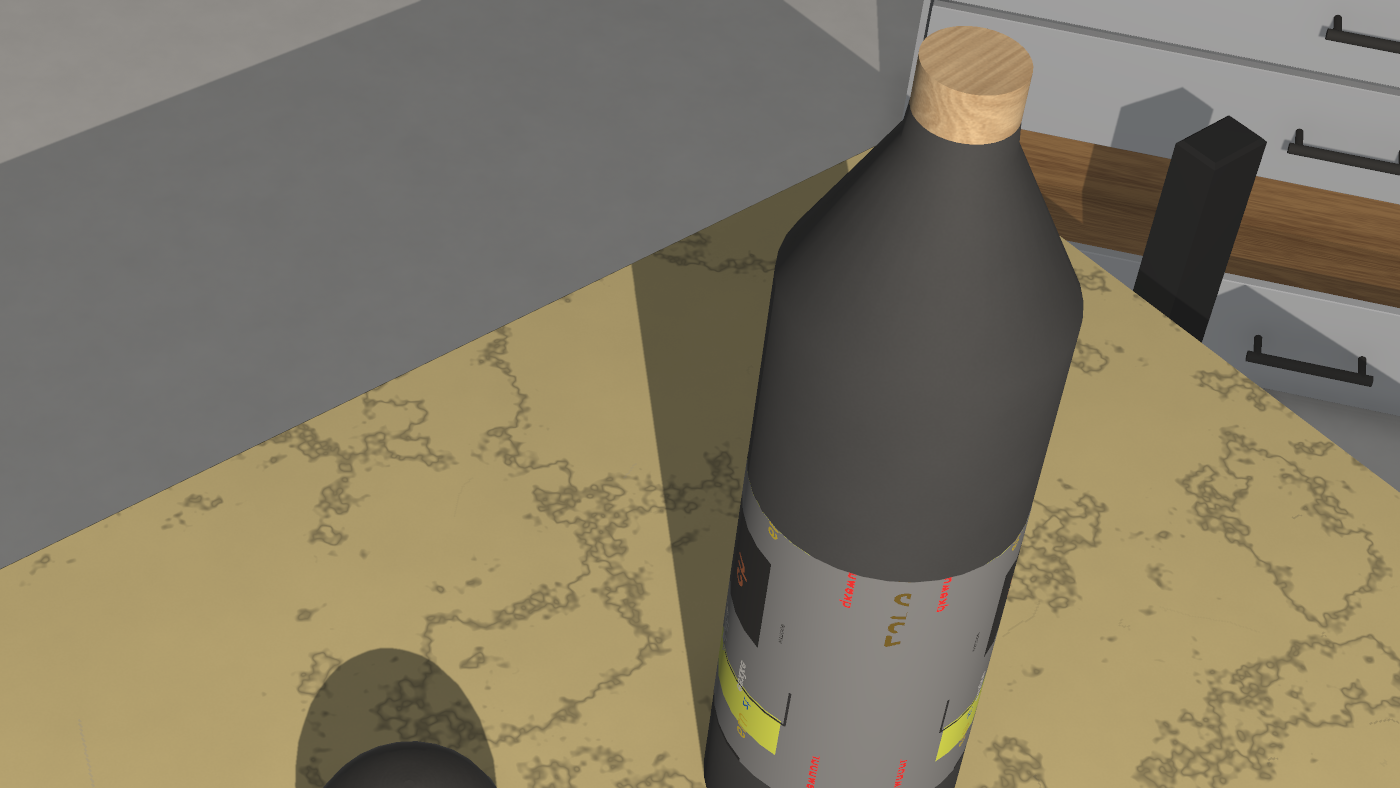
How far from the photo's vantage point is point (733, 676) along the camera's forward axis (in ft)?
2.474

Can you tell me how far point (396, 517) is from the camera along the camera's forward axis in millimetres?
888

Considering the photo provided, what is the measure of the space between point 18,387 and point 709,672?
1.507 metres

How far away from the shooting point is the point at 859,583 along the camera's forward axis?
0.683 m

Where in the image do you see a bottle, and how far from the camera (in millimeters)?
(895, 443), 641 millimeters

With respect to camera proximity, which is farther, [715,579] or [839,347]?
[715,579]

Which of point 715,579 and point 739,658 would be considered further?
point 715,579

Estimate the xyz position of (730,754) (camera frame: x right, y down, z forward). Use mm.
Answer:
(10, 120, 776)

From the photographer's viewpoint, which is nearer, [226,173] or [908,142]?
[908,142]

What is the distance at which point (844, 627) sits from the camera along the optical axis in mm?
698

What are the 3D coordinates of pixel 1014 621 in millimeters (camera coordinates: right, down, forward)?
(119, 86, 878)

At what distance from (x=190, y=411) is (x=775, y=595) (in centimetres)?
157.7

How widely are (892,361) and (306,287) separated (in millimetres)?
1771

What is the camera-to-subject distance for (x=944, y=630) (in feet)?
2.301

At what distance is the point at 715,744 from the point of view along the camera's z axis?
31.06 inches

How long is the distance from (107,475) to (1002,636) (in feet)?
4.668

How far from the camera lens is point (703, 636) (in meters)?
0.860

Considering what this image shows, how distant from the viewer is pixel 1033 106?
7.743 feet
